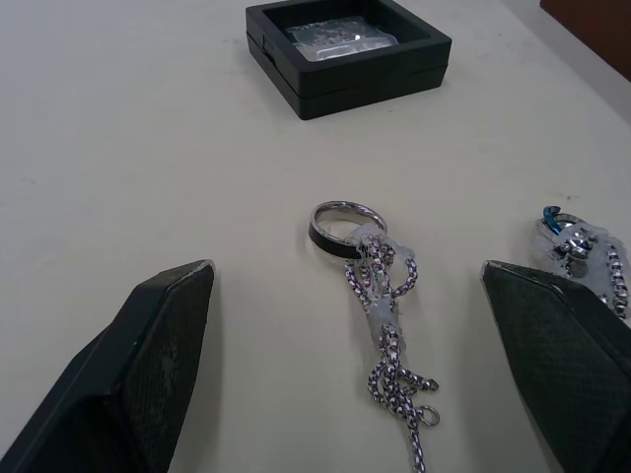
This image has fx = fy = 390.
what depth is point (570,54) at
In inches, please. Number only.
8
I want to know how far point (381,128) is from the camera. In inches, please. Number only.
6
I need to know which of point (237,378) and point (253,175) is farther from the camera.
point (253,175)
